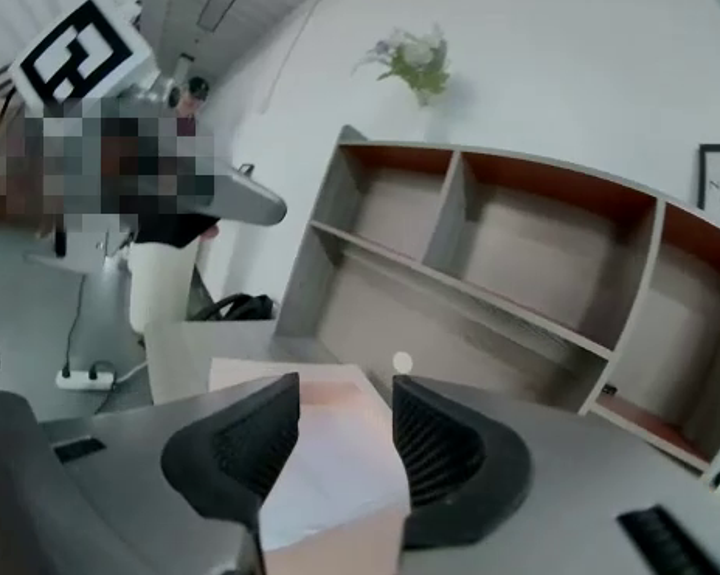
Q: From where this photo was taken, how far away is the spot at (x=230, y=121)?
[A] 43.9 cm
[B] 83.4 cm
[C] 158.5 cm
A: [C]
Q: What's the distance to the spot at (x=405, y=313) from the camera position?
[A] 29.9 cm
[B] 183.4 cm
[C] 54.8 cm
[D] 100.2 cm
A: [C]
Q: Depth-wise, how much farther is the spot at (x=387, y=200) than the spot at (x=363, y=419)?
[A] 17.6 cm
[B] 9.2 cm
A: [A]
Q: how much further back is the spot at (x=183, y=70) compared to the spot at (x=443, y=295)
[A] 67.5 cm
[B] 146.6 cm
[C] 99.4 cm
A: [B]
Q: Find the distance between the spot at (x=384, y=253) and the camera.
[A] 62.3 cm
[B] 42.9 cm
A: [B]
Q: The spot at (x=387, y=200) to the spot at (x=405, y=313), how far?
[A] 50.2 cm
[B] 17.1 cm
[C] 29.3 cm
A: [C]
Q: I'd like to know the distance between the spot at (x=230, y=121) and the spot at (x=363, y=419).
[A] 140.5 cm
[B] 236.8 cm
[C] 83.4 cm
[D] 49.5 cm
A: [B]
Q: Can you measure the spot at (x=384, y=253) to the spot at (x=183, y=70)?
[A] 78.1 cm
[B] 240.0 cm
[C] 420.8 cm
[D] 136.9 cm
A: [C]
